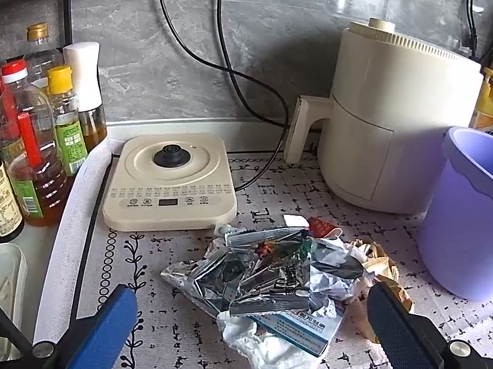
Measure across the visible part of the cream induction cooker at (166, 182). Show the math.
Real span ≈ 17.2 cm
Edges: (109, 185), (232, 180)
Span in the image = √((232 - 109)² + (185 - 180)²) = 123 px
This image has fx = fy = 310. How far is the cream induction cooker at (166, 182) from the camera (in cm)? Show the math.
Depth = focal length · real span / span in the image = 310 · 17.2 / 123 = 43.3 cm
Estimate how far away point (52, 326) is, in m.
0.23
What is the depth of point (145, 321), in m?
0.27
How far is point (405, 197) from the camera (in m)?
0.41
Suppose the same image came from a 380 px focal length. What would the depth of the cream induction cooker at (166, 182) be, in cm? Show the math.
Depth = focal length · real span / span in the image = 380 · 17.2 / 123 = 53.1 cm
